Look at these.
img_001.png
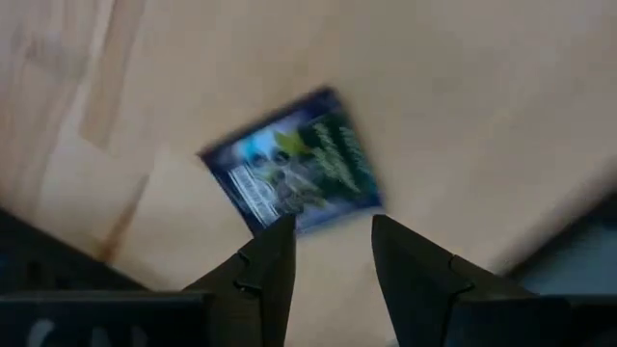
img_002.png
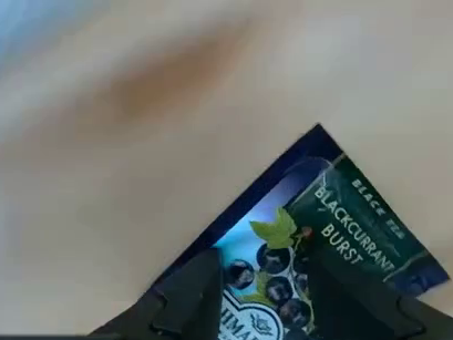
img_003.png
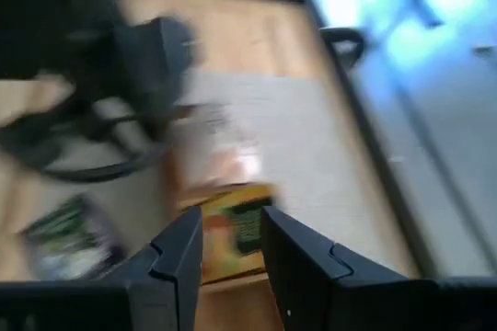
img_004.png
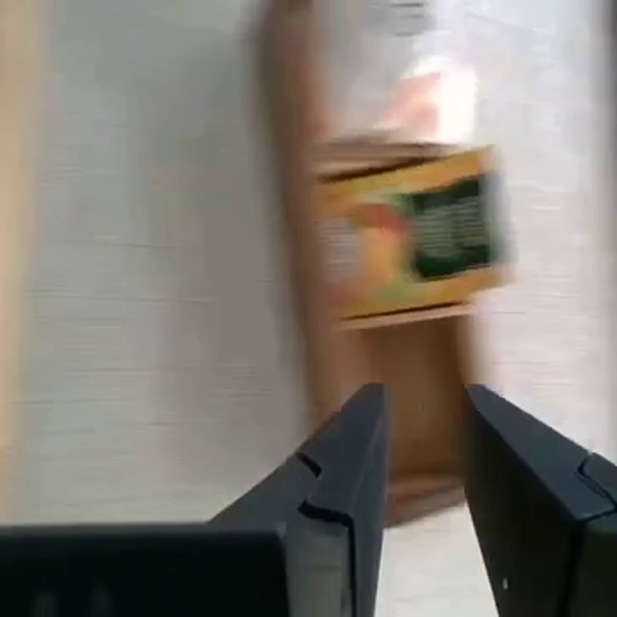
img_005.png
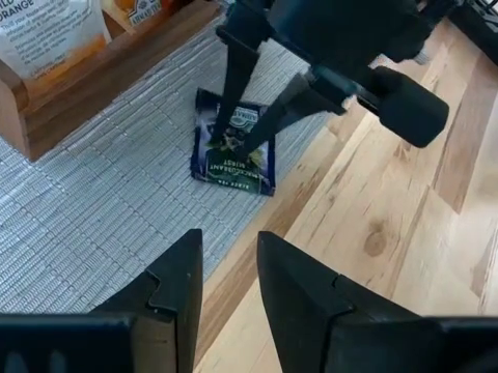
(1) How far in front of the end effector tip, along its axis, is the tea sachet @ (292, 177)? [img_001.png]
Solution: 0.053 m ahead.
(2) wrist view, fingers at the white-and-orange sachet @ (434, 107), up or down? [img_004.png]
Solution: It has to go up to point at the white-and-orange sachet @ (434, 107).
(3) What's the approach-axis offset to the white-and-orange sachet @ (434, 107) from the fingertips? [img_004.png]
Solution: Approx. 0.160 m.
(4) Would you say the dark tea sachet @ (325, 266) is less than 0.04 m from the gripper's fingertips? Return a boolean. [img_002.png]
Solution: true
